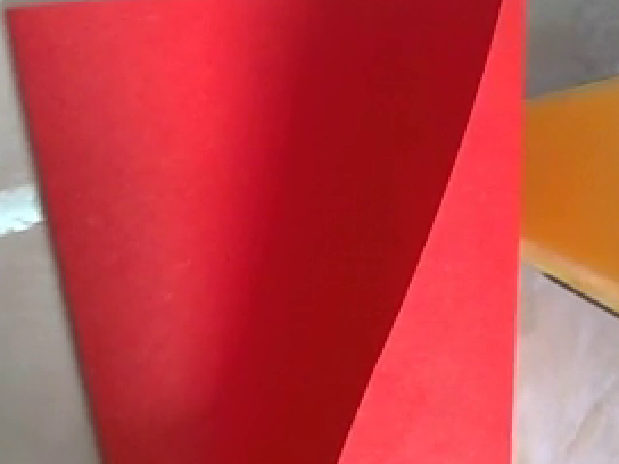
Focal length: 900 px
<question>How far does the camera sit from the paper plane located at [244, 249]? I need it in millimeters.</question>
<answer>Roughly 101 millimeters</answer>
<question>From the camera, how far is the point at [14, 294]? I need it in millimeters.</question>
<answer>Roughly 87 millimeters</answer>
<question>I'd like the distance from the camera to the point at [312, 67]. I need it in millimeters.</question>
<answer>Roughly 108 millimeters</answer>
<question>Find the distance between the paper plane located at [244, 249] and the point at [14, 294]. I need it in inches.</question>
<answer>Roughly 1.0 inches</answer>
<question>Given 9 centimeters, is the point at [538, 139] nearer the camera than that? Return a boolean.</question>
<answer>False</answer>
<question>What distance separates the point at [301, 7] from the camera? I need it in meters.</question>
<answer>Roughly 0.109 meters</answer>
